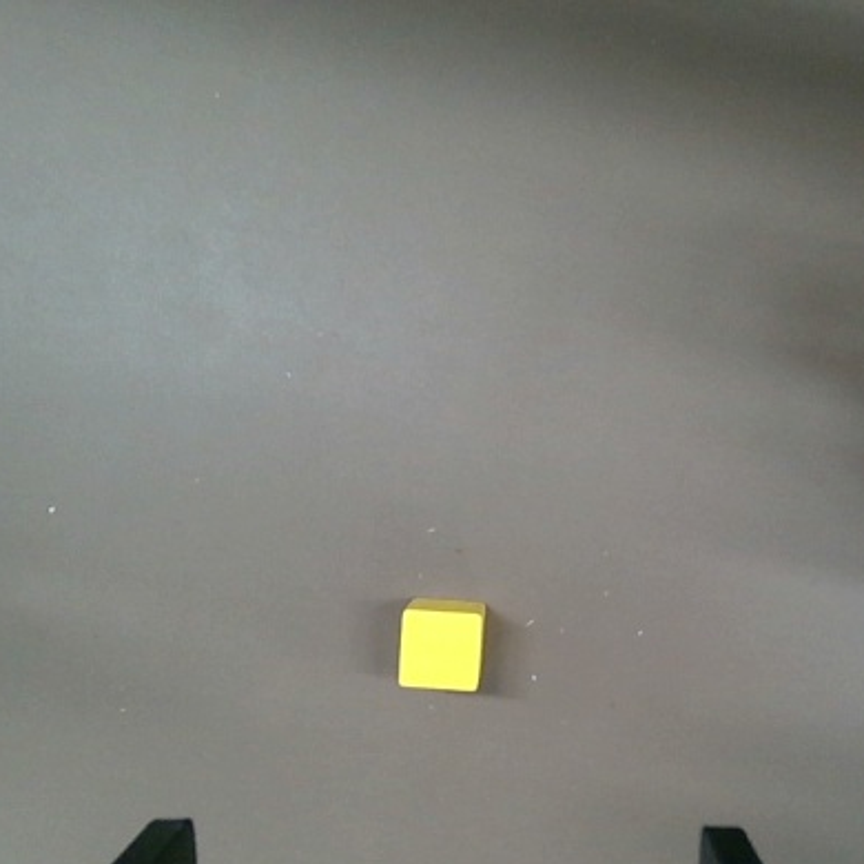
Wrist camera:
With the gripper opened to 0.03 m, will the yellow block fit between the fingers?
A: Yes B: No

B: No

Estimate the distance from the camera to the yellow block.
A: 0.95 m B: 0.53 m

B: 0.53 m

